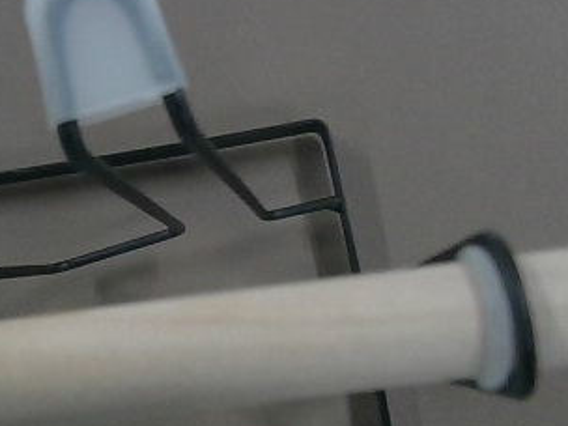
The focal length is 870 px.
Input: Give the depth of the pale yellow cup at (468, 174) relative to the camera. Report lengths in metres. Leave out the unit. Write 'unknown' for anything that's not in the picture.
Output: unknown
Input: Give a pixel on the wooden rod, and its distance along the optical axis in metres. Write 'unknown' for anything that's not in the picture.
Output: (64, 354), 0.099 m
